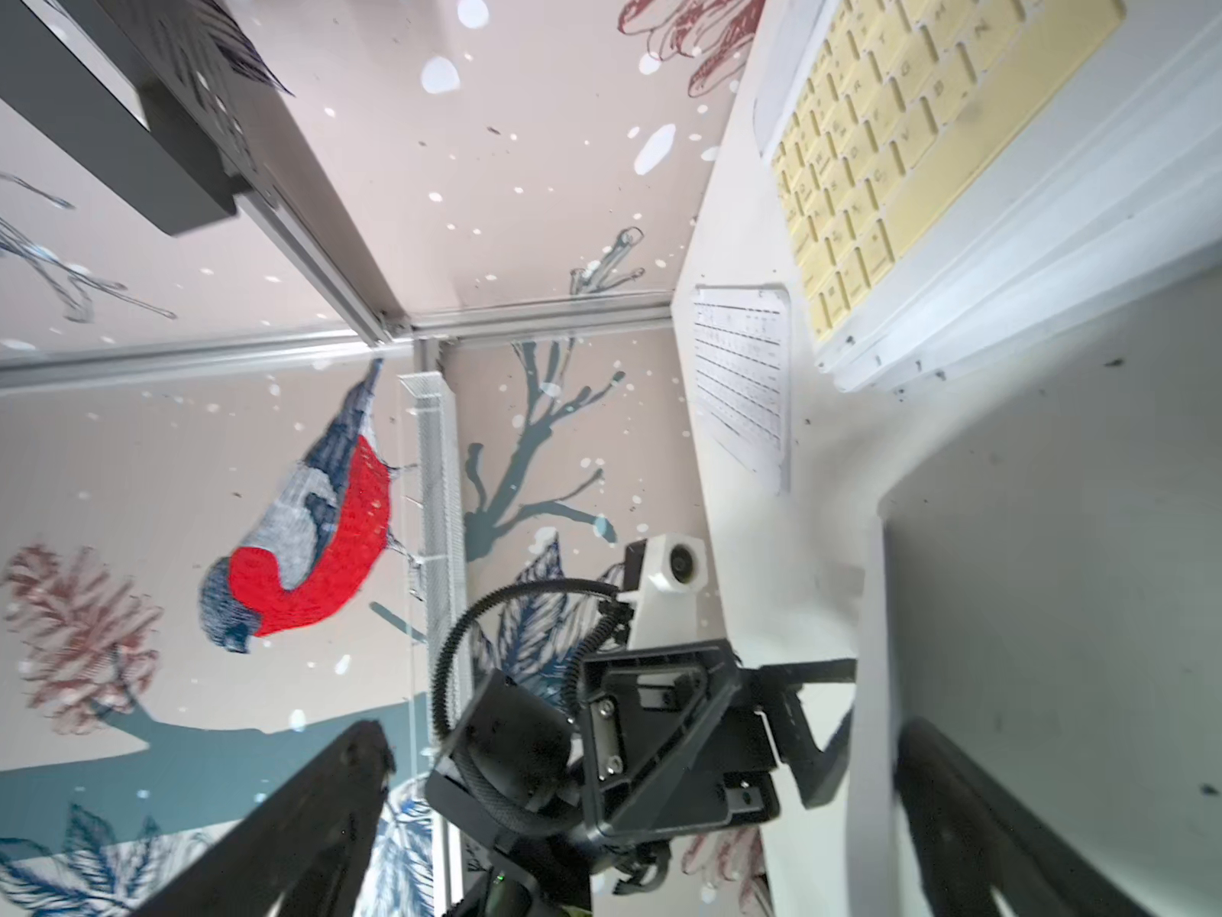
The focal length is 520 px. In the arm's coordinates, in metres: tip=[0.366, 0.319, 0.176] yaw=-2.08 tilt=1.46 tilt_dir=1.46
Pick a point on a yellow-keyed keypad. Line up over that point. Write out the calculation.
Yellow-keyed keypad: at (929, 81)
Going straight down, the gripper lands: right of the picture
Gap right in the picture ≈ -0.156 m
Gap up in the picture ≈ 0.053 m
Picture right, in the arm's axes = (cos(yaw), sin(yaw)) = (cos(-2.08), sin(-2.08)) = (-0.487, -0.873)
Picture up, in the arm's axes = (-sin(yaw), cos(yaw)) = (0.873, -0.487)
Move = gap right * picture right + gap up * picture up = -0.156 * (-0.487, -0.873) + 0.053 * (0.873, -0.487) = (0.122, 0.110) m
Target = tip + move = (0.366, 0.319) + (0.122, 0.110) = (0.488, 0.429) m
Length of the move = sqrt(0.122^2 + 0.110^2) = 0.164 m
Lined up before moving (within 0.02 m)? 0.164 >= 0.02, so no
